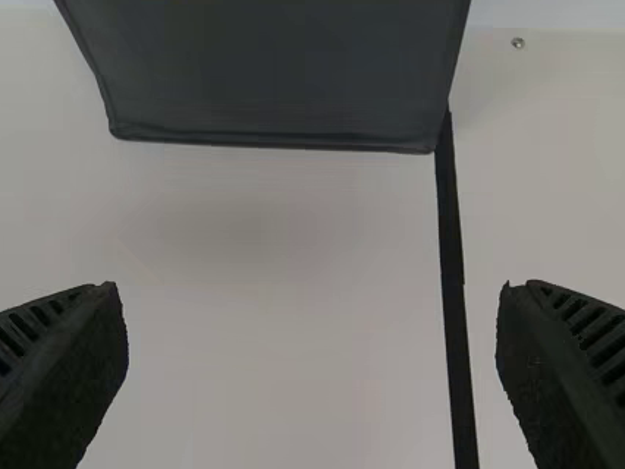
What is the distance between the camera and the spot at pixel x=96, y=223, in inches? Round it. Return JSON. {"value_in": 19}
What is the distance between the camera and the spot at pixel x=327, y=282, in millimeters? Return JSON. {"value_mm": 464}
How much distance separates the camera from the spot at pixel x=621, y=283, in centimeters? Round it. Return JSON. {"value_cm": 47}
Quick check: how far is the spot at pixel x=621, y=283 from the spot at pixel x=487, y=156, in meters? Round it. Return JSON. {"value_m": 0.16}
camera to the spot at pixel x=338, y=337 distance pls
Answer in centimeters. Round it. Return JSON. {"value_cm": 44}
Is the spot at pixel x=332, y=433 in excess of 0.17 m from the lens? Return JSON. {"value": true}
